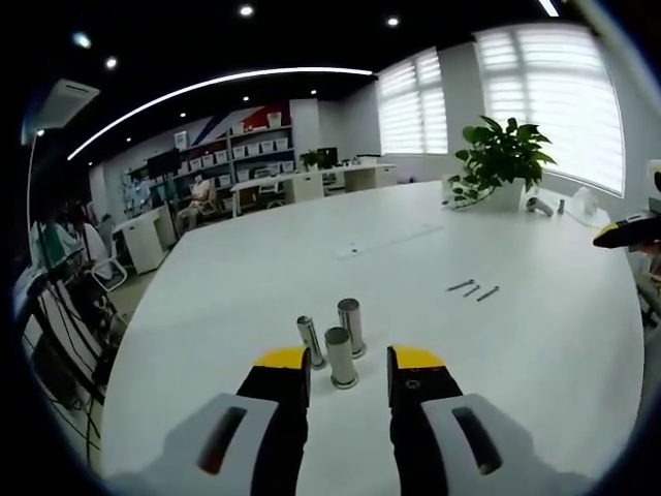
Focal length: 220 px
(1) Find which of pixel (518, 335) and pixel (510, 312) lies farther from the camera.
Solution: Pixel (510, 312) is farther.
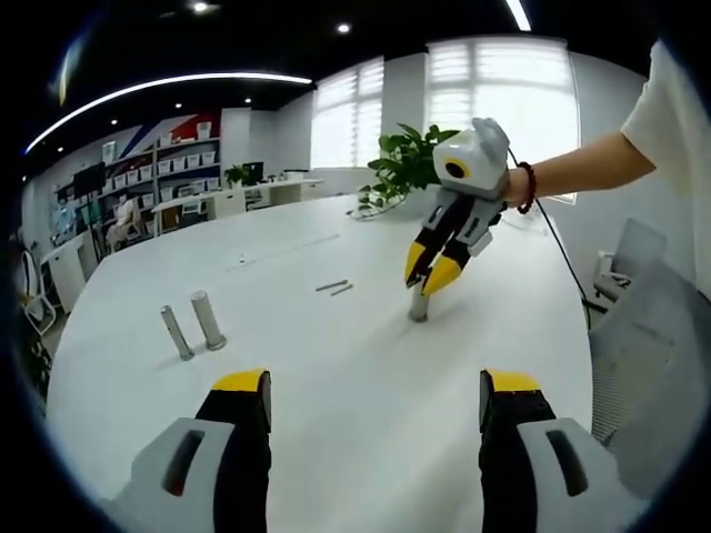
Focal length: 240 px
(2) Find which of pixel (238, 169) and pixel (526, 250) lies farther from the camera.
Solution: Pixel (238, 169) is farther.
